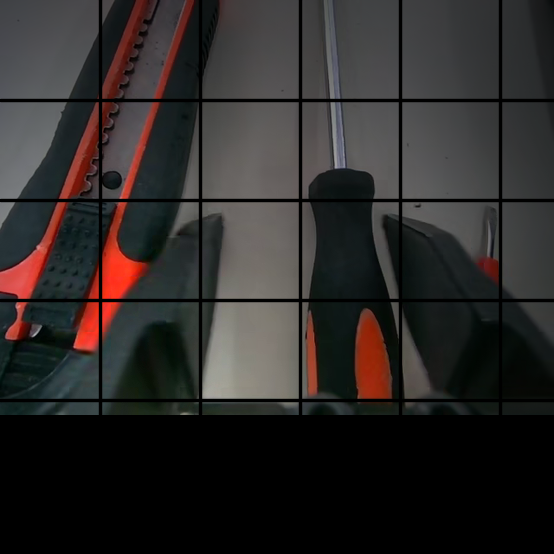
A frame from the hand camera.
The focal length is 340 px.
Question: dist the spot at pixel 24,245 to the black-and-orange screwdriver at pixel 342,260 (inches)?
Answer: Going straight from the spot at pixel 24,245 to the black-and-orange screwdriver at pixel 342,260 covers 3.0 in.

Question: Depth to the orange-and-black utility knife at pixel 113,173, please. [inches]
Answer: The distance from the camera to the orange-and-black utility knife at pixel 113,173 is 3.7 in.

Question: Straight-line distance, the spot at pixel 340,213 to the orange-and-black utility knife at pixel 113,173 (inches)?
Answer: The spot at pixel 340,213 and the orange-and-black utility knife at pixel 113,173 sit about 2.5 in from each other.

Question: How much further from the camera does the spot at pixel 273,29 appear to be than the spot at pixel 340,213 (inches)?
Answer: Along the optical axis, the spot at pixel 273,29 is offset behind the spot at pixel 340,213 by 1.1 in.

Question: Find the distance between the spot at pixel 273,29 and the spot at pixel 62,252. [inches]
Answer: The segment joining the spot at pixel 273,29 and the spot at pixel 62,252 has a length of 3.9 in.

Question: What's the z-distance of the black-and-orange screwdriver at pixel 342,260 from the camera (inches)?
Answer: The distance between the lens and the black-and-orange screwdriver at pixel 342,260 is 3.5 in.

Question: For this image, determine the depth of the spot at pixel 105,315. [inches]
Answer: The camera is separated from the spot at pixel 105,315 by 3.0 in.

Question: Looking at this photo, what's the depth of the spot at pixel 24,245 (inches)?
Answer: In this image, the depth of the spot at pixel 24,245 is roughly 3.2 in.

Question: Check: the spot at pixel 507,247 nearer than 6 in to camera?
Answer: Yes

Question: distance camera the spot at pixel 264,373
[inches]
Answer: In camera coordinates, the spot at pixel 264,373 has a depth of 3.7 in.

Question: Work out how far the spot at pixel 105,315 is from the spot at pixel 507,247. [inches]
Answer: The distance from the spot at pixel 105,315 to the spot at pixel 507,247 is 4.7 in.

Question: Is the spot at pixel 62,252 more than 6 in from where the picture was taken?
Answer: No

